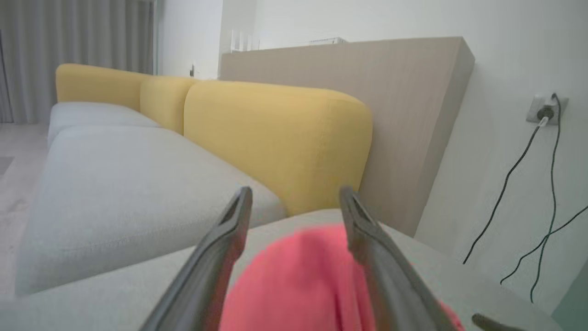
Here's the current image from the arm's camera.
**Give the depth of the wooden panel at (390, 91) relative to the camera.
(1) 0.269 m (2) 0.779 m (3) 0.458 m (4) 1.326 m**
(2)

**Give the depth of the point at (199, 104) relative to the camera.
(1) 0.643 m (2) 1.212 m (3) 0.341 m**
(2)

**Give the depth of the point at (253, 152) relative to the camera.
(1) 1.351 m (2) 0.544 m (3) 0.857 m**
(3)

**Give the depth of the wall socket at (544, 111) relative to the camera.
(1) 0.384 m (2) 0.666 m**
(2)

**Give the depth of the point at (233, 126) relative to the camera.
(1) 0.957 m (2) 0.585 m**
(1)

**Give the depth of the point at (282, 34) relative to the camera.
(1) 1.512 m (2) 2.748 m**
(1)

